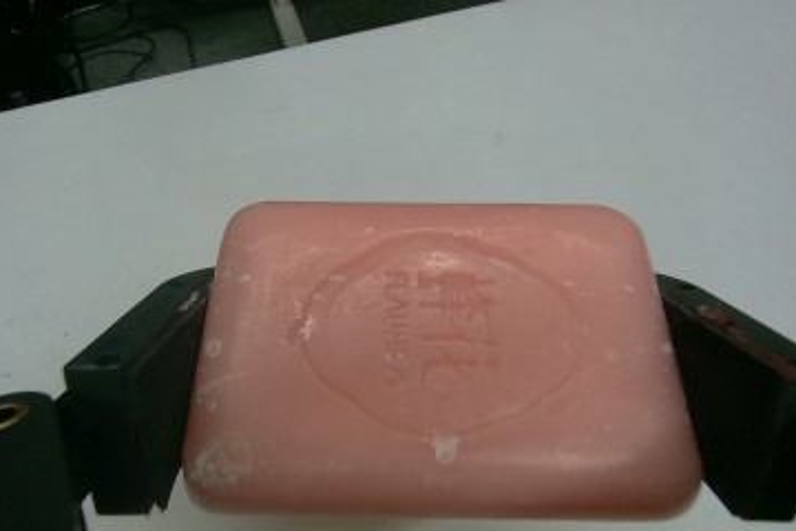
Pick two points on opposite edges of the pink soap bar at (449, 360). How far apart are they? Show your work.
True size ≈ 7.2 cm
Opposite edges: (203, 357), (674, 363)
Size in the image = √((674 − 203)² + (363 − 357)²) = 471 px
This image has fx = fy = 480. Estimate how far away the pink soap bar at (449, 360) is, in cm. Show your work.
Depth = focal length × true size ÷ size in the image = 480 × 7.2 ÷ 471 = 7.3 cm
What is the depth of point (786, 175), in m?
0.253
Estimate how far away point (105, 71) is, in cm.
139.2
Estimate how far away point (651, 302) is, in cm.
7.7
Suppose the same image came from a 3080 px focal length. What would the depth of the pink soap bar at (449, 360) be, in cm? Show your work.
Depth = focal length × true size ÷ size in the image = 3080 × 7.2 ÷ 471 = 47.1 cm
